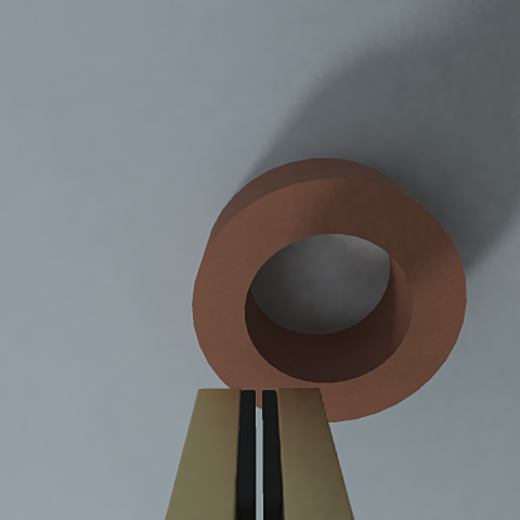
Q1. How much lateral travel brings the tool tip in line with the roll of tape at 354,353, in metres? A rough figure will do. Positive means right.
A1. 0.02

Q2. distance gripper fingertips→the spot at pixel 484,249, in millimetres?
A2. 64

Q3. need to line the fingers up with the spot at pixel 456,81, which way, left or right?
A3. right

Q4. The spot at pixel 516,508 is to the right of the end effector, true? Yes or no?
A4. Yes.

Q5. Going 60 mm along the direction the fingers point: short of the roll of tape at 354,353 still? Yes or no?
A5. No.

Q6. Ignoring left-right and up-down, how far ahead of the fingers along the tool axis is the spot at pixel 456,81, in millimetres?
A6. 37

